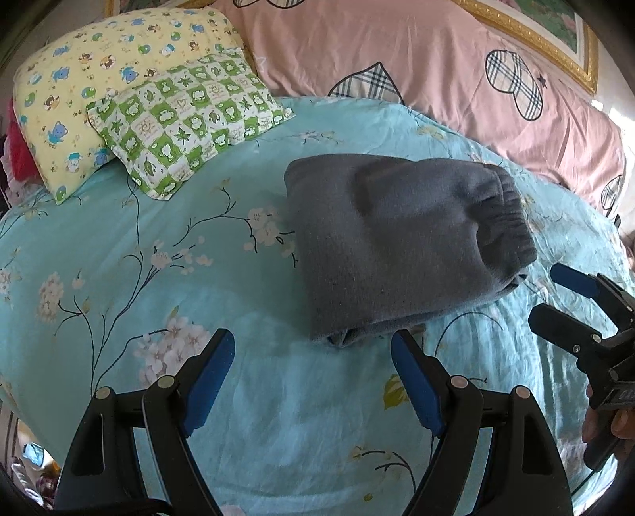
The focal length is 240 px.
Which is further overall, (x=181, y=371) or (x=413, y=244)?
(x=413, y=244)

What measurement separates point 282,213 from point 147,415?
9.18 inches

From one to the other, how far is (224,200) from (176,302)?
14.4 cm

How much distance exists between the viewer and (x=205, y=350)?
3.68 inches

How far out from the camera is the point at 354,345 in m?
0.167

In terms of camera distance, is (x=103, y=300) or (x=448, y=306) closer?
(x=448, y=306)

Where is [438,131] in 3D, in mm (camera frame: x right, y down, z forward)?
(275, -295, 423)

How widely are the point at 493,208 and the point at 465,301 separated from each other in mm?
99

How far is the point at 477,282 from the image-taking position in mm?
147

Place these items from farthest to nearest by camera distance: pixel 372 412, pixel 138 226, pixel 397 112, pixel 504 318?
1. pixel 397 112
2. pixel 138 226
3. pixel 504 318
4. pixel 372 412

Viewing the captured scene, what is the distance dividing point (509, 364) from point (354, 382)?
0.491 ft

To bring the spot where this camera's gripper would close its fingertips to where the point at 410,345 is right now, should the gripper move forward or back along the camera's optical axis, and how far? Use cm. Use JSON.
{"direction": "back", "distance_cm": 3.2}

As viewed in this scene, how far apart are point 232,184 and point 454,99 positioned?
49.9 centimetres

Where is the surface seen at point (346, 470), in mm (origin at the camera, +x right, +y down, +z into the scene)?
(21, 124, 109)

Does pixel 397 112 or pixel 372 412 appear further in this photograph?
pixel 397 112

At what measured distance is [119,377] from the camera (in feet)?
0.427

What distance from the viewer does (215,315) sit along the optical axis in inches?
7.00

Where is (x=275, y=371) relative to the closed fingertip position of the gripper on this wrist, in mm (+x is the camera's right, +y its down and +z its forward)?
(-25, 35, 21)

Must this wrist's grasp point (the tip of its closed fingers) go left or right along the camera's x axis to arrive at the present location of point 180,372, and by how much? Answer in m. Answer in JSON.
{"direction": "left", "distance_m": 0.050}

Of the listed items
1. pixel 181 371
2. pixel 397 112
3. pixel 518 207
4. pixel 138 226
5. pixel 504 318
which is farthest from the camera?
pixel 397 112

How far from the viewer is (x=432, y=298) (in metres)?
0.140

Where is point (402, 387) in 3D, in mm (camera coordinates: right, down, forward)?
(62, 83, 146)

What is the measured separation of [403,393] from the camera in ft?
0.469

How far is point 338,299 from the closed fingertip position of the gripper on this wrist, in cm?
2.4

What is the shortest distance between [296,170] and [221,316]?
14.5cm

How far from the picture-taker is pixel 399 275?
148 millimetres

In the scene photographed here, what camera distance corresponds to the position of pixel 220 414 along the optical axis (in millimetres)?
127
